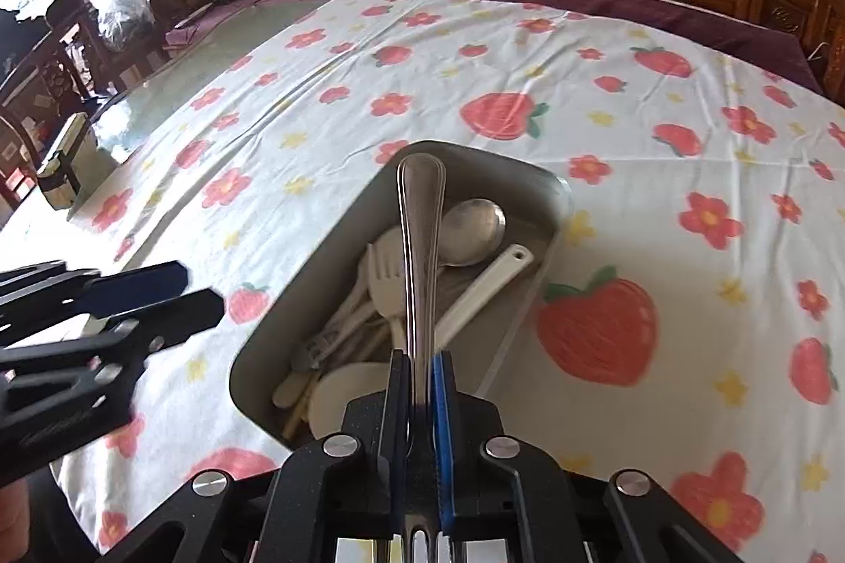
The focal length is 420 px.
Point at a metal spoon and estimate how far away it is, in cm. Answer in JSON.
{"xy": [474, 221], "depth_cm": 26.8}
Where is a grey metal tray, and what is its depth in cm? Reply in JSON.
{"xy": [314, 293], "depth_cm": 24.4}
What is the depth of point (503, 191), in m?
0.28
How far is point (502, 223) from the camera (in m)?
0.26
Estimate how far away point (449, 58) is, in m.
0.45
